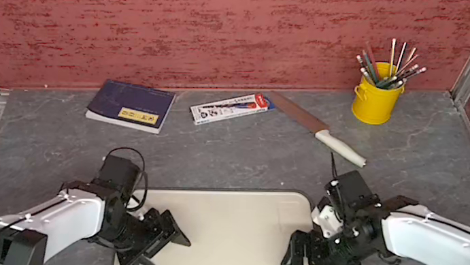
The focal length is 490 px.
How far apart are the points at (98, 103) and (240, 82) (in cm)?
36.0
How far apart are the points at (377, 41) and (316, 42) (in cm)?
14.3
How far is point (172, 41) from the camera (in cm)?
115.7
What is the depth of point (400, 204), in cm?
69.1
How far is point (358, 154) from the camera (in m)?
1.095
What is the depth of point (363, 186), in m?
0.774
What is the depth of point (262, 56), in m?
1.189
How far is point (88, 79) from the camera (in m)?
1.238
